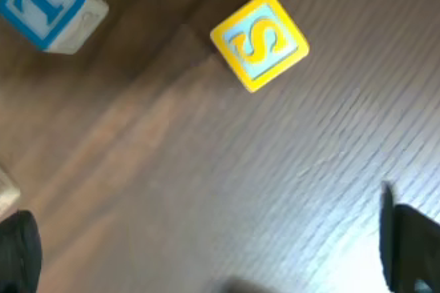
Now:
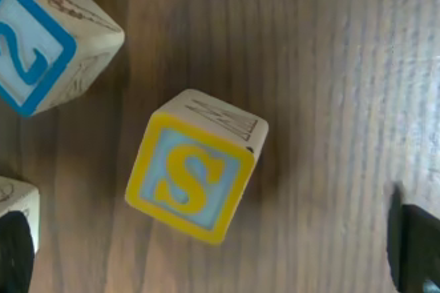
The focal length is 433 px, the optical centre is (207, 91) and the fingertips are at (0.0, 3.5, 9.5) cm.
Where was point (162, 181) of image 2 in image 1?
[243, 35]
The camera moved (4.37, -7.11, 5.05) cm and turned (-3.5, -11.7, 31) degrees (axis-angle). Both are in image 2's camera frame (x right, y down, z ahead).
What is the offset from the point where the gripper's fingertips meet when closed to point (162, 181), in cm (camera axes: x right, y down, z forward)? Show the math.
Same point in image 1: (243, 35)
Lens distortion: small
Corrected for the turn = (243, 35) rotated by (3.5, 11.7, -31) degrees = (288, -28)
Disparity in y = -28 - 181 = -209 px
Pixels from centre = -28 - 91 = -119 px
Depth = (focal length * move down - pixels from centre * move ahead) / disparity = (433 * (-7.11) - (-119) * 5.05) / (-209) = (-3078.63 - (-600.95)) / (-209) = -2477.68 / (-209) = 11.9 cm
Right of the camera = (x - centre x) * depth / focal length = (162 - 207) * 11.9 / 433 = -1.2 cm
Down from the camera = (y - centre y) * depth / focal length = (181 - 91) * 11.9 / 433 = 2.5 cm
Offset = (right, down, depth) - fingertips = (-1.2, 2.5, 11.9) - (0.0, 3.5, 9.5) = (-1.2, -1.0, 2.4) cm
Between the fingers? no
